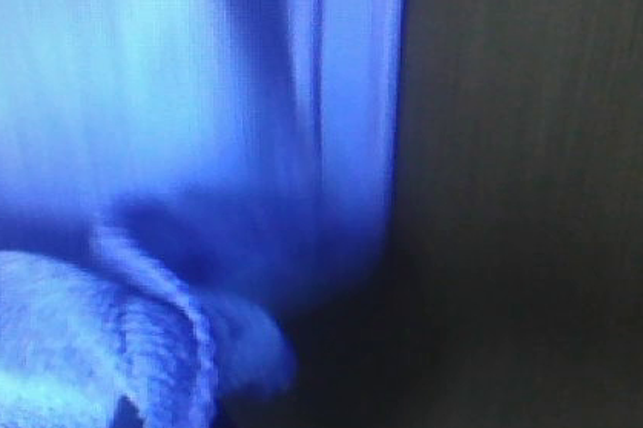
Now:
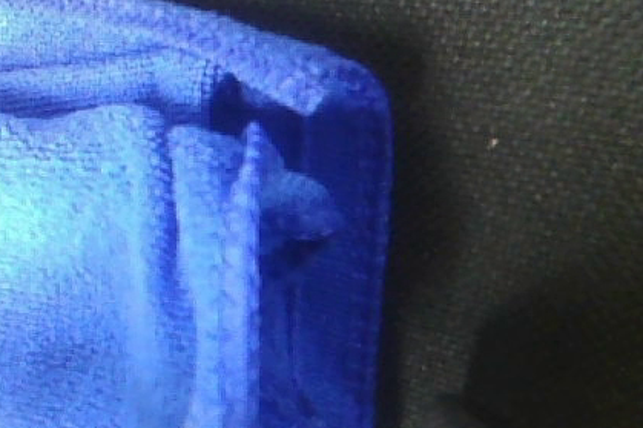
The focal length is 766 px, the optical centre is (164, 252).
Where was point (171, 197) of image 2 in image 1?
moved
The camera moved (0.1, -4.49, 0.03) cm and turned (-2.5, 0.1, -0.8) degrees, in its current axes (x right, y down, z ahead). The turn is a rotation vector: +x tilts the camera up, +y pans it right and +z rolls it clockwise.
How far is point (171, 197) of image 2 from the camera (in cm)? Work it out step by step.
Match in image 1: it moved, so can't triangulate
Estimated depth ~ 11.9 cm
